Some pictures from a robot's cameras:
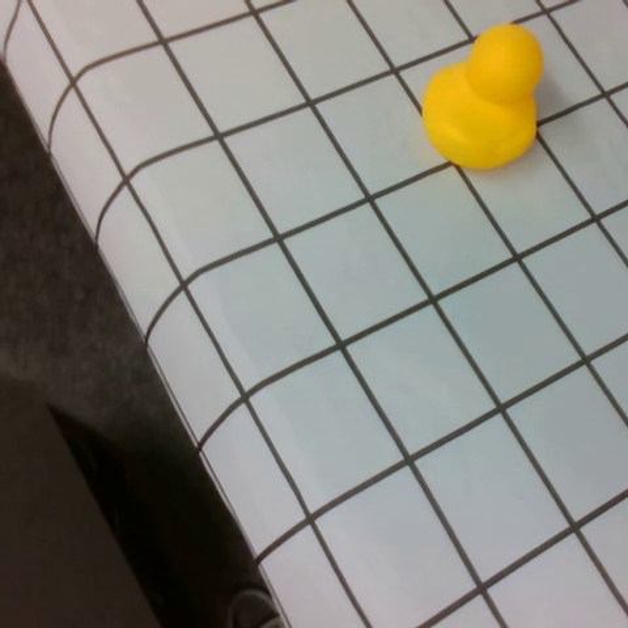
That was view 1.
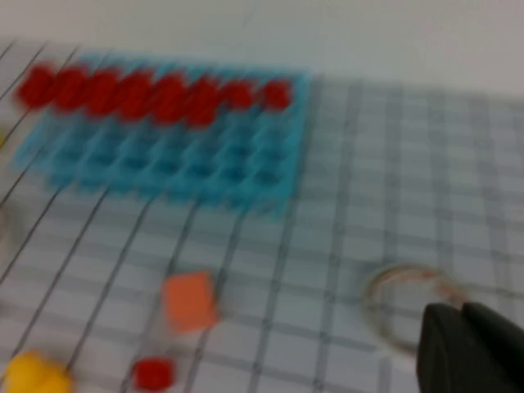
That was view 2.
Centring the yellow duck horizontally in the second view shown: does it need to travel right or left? right
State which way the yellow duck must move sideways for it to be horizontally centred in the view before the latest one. left
